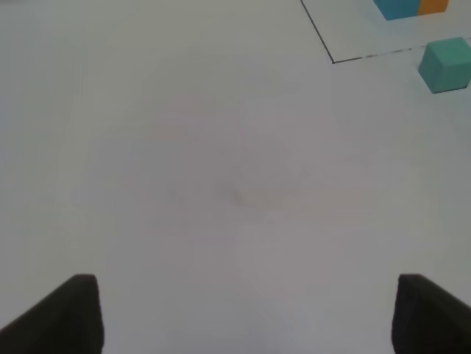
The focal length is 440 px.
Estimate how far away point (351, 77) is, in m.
0.517
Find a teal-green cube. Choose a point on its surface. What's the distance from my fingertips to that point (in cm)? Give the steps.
Where the fingertips would meet: at (251, 288), depth ≈ 12.4 cm
Teal-green cube: at (445, 66), depth ≈ 46.6 cm
Forward = object depth - fingertip depth = 46.6 - 12.4 = 34.2 cm
Right of the fingertips ≈ 20.9 cm
Down from the fingertips ≈ -14.7 cm
Distance = √(forward² + right² + down²) = √(34.2² + 20.9² + (-14.7)²) = 42.7 cm
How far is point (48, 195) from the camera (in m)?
0.422
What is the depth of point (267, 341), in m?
0.338
